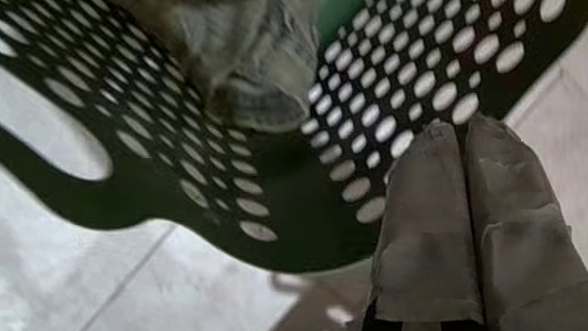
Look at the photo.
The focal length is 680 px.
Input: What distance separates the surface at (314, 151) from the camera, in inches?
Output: 18.4 inches
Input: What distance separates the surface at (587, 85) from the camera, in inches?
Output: 26.7 inches
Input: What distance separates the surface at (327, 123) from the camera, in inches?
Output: 19.1 inches
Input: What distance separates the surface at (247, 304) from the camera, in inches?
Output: 27.0 inches
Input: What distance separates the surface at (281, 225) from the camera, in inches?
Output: 15.3 inches
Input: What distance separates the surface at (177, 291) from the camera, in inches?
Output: 26.4 inches
